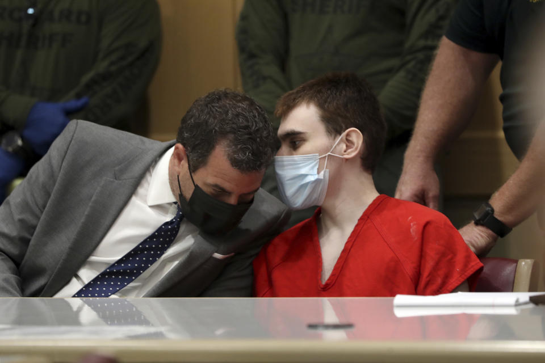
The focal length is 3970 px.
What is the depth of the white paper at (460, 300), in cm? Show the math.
Edge pixels: (394, 299), (530, 299)
True span ≈ 25.4 cm
Span in pixels = 530 - 394 = 136 px
Depth = focal length × true span / span in pixels = 3970 × 25.4 / 136 = 741.5 cm
